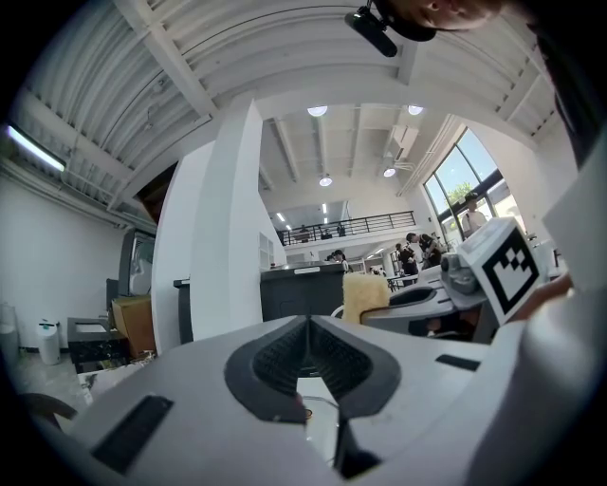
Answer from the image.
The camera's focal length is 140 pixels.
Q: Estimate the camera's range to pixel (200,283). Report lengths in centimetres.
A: around 47.5 cm
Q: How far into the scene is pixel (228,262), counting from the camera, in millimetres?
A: around 477 mm
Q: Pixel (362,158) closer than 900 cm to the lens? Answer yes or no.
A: yes
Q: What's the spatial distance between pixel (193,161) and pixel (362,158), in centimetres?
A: around 602.5 cm
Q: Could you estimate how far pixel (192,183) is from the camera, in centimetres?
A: around 127.5 cm
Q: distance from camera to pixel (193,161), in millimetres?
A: around 1300 mm
